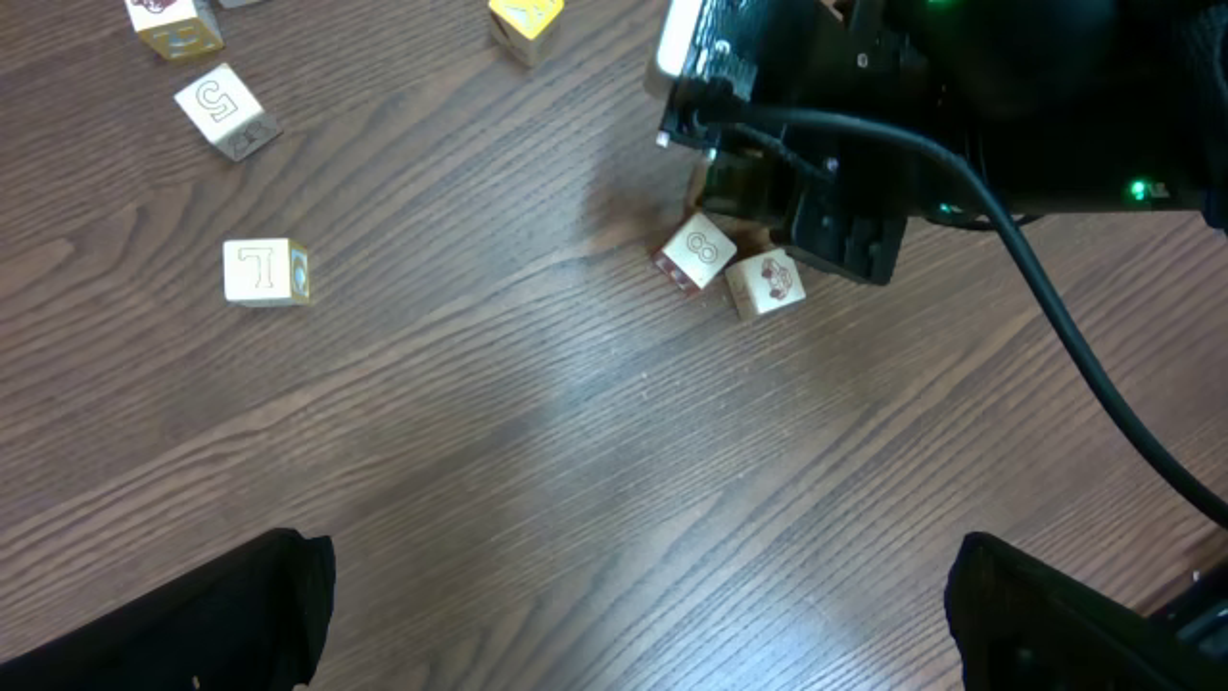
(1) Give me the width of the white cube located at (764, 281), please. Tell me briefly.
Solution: The span of the white cube located at (764, 281) from edge to edge is 3.5 cm.
